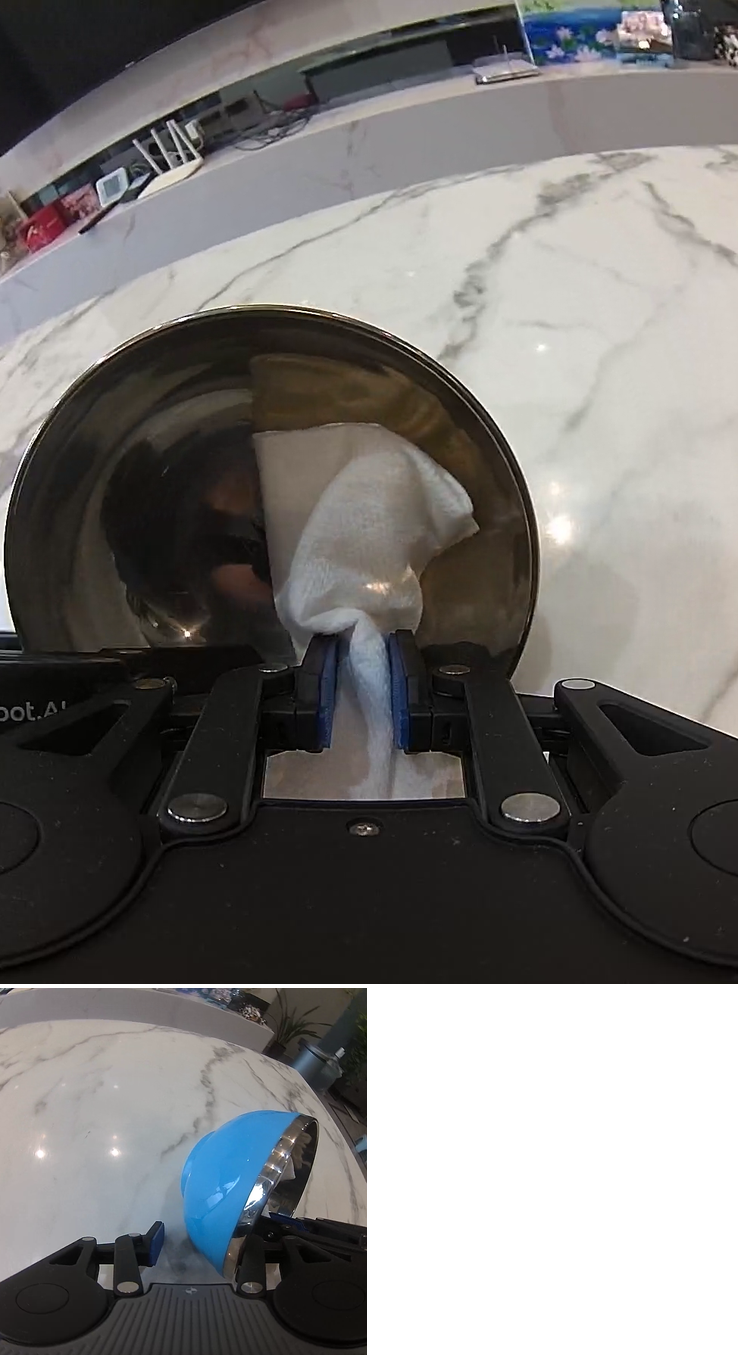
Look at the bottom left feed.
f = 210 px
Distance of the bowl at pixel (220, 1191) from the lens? 94 mm
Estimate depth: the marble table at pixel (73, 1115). 197 mm
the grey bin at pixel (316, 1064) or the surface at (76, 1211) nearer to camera the surface at (76, 1211)
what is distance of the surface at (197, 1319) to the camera 45 mm
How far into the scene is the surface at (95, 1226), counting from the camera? 154 mm
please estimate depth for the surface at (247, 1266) 68 mm
